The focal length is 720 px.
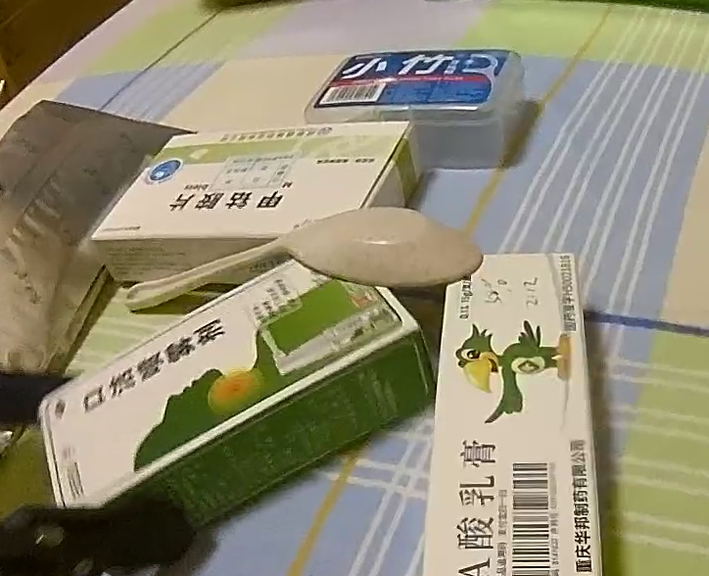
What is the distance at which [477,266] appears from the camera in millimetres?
212

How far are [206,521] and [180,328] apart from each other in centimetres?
5.8

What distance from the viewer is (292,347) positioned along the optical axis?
203mm

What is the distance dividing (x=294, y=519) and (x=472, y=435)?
7.0cm

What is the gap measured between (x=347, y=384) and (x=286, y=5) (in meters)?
0.379

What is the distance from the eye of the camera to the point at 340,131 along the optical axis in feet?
0.951

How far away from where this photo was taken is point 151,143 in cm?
34.1

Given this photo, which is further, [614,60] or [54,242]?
[614,60]

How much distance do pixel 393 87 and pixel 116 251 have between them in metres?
0.128

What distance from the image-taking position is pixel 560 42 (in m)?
0.362

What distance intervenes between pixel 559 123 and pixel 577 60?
0.204 ft

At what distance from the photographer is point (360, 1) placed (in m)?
0.465

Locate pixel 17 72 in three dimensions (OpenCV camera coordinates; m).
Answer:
(-0.554, -0.364, 1.070)

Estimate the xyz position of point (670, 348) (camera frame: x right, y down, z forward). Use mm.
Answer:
(93, 16, 204)

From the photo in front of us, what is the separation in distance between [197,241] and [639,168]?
0.554 feet

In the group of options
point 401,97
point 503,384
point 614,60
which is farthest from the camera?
point 614,60

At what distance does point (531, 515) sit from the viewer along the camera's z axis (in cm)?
13.4

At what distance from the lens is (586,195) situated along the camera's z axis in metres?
0.265

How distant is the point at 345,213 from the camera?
240 mm

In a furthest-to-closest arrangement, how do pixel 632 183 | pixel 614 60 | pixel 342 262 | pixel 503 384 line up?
pixel 614 60
pixel 632 183
pixel 342 262
pixel 503 384

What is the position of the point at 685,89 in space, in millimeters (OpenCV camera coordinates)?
(146, -97, 306)

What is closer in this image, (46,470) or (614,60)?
(46,470)
